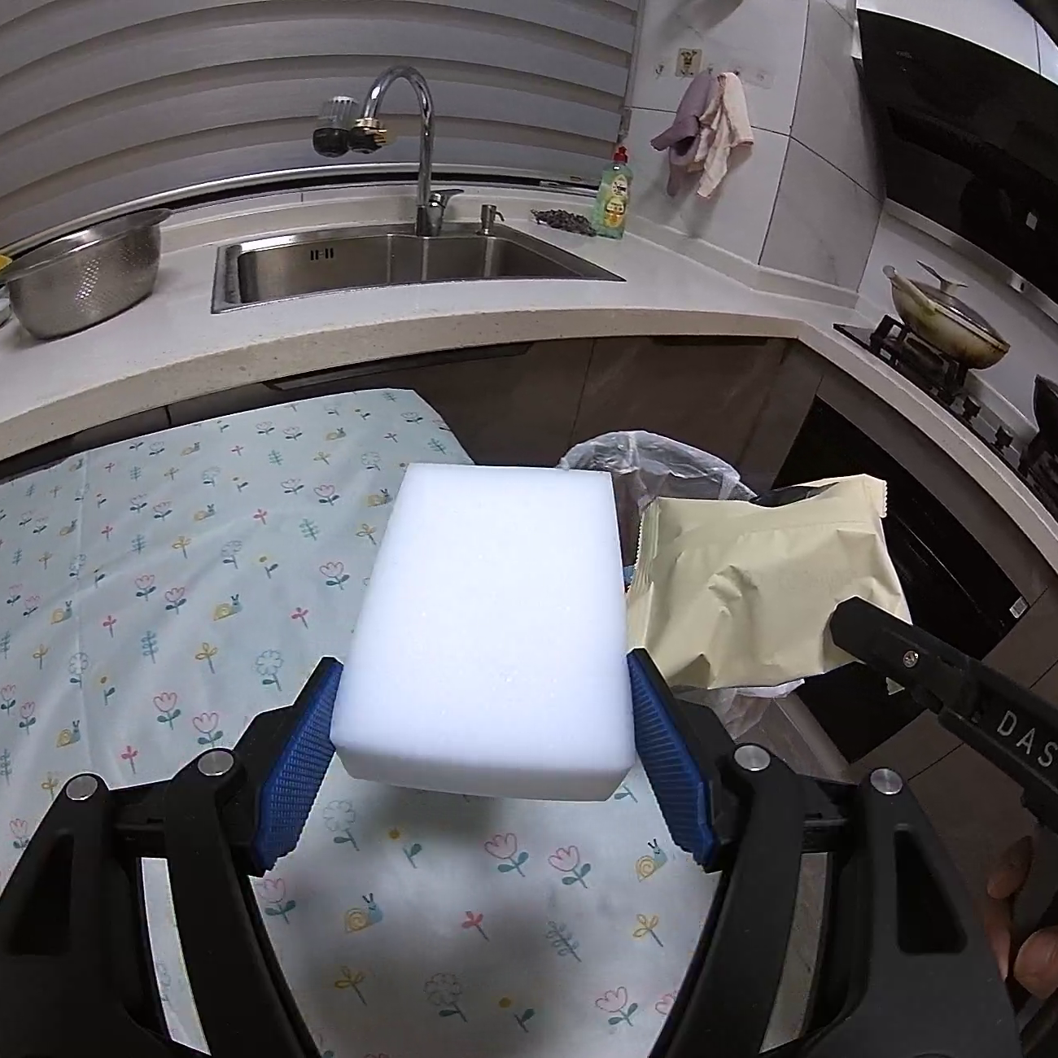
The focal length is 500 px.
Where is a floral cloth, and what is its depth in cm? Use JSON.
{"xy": [113, 608], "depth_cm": 26.5}
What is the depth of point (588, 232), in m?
0.927
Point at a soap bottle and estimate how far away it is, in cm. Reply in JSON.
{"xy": [615, 181], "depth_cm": 86.1}
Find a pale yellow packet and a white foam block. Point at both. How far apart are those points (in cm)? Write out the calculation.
Pale yellow packet: at (737, 589), depth ≈ 16.1 cm
White foam block: at (484, 677), depth ≈ 10.8 cm
Offset across the image ≈ 9.1 cm
Depth offset = 16.1 - 10.8 = 5.3 cm
Total distance = √(offset across the image² + depth offset²) = √(9.1² + 5.3²) = 10.5 cm
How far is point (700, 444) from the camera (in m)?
0.876
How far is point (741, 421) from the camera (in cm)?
89.2
